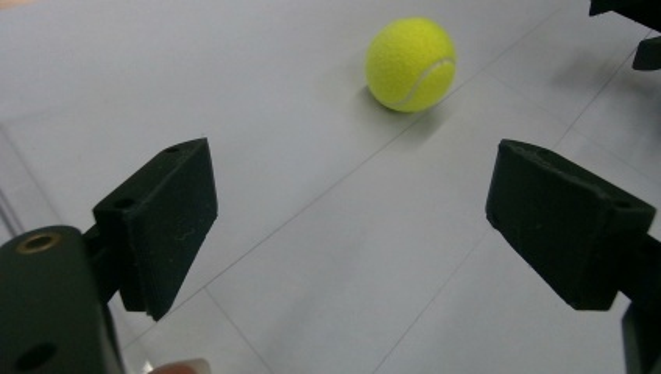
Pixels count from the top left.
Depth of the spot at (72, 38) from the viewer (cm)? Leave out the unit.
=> 26.8
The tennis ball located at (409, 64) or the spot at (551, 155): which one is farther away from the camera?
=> tennis ball located at (409, 64)
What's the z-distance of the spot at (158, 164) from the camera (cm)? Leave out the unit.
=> 8.2
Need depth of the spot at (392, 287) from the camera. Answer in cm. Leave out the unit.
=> 19.0
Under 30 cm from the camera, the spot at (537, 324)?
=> yes
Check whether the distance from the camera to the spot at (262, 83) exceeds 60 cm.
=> no
